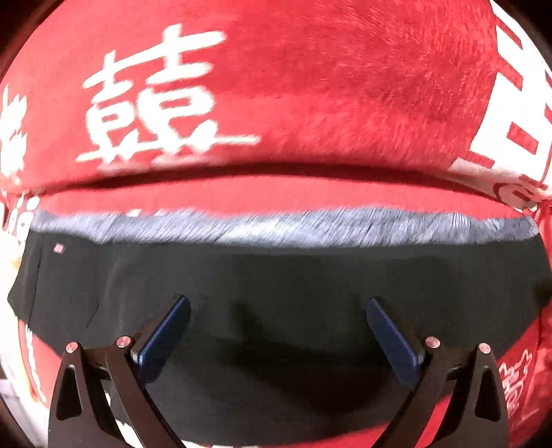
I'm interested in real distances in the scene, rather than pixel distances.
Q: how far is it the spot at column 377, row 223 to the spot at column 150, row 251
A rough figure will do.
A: 207 mm.
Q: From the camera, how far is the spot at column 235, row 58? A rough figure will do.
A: 82 mm.
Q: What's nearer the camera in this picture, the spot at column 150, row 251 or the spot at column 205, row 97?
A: The spot at column 205, row 97.
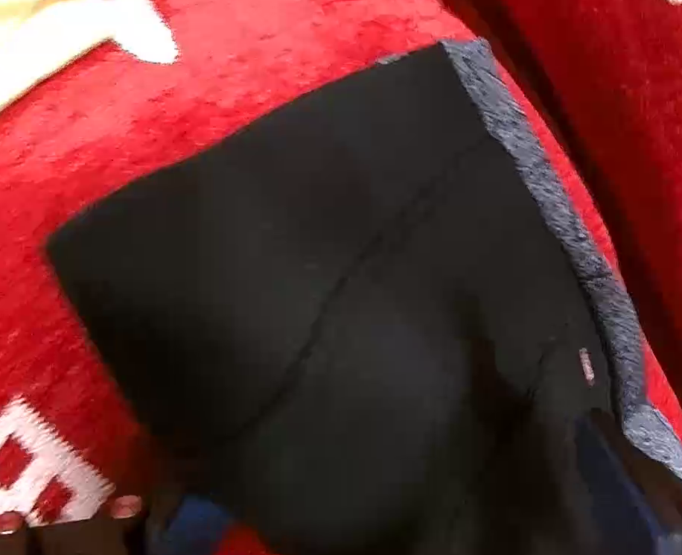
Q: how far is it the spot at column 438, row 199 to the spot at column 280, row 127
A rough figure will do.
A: 51 mm.
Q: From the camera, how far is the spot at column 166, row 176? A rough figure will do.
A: 103 mm.
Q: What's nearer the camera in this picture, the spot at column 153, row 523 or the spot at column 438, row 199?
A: The spot at column 153, row 523.
